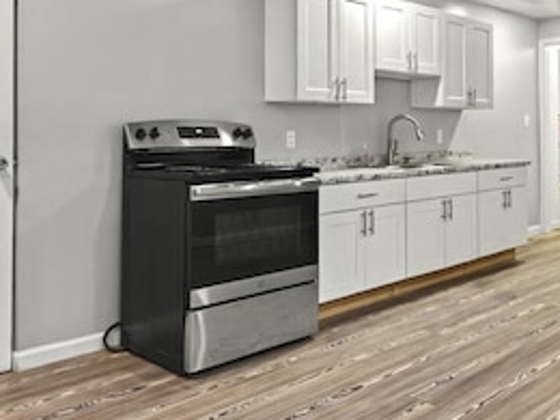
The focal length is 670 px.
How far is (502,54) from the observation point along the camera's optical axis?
20.3 feet

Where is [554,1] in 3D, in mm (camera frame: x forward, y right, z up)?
(4662, 2063, 1569)

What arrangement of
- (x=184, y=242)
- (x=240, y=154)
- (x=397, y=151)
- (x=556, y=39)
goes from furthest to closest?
(x=556, y=39) > (x=397, y=151) > (x=240, y=154) > (x=184, y=242)

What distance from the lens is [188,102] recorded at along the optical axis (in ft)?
13.0

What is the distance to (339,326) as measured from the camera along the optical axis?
13.2ft

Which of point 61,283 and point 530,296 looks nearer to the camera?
point 61,283

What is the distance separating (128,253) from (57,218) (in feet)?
1.27

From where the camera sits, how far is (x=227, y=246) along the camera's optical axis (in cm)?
343

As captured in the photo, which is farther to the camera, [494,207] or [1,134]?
[494,207]

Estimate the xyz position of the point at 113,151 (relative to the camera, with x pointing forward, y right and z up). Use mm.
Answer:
(3746, -846, 323)

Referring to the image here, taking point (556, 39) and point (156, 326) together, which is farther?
point (556, 39)

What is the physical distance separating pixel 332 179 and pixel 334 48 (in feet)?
3.06

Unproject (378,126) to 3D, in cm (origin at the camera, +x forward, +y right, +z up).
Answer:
(510, 76, 65)

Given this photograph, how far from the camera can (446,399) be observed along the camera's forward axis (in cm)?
285

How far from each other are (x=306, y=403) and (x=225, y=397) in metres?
0.37

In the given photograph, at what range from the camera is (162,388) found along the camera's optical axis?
3229mm

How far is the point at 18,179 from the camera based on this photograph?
3.48 m

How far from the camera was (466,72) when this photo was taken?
5362 millimetres

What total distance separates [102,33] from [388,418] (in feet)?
7.79

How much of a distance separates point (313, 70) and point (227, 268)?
148cm

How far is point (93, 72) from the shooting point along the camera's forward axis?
3.63 metres

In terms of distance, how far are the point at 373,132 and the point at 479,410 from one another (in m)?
2.74

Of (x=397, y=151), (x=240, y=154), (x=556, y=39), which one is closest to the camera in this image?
(x=240, y=154)
